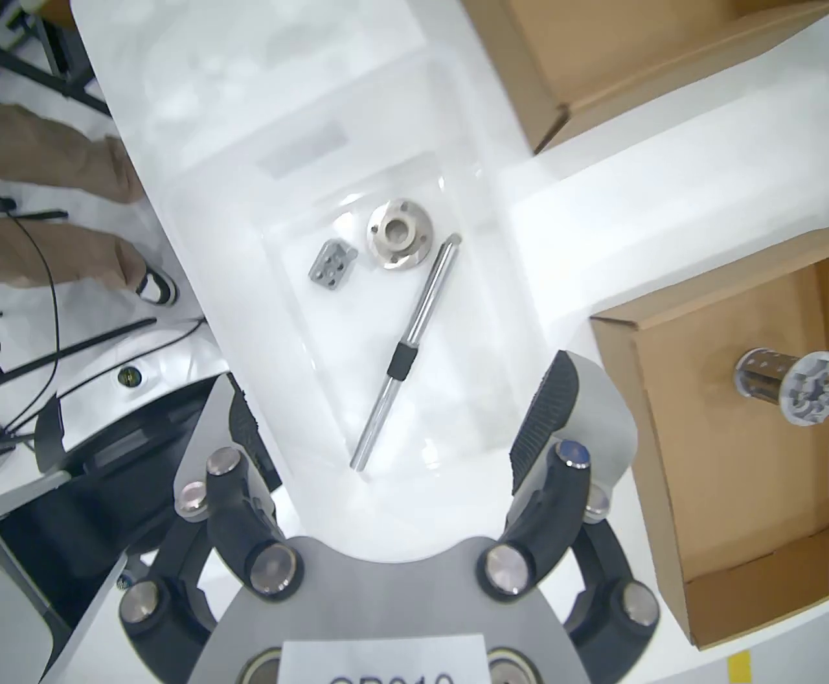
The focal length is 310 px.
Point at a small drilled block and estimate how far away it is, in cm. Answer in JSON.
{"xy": [331, 265], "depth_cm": 27.5}
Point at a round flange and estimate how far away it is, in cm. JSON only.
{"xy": [396, 235], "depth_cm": 26.7}
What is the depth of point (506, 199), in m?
0.26
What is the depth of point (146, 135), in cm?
27.6
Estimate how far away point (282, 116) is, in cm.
26.1
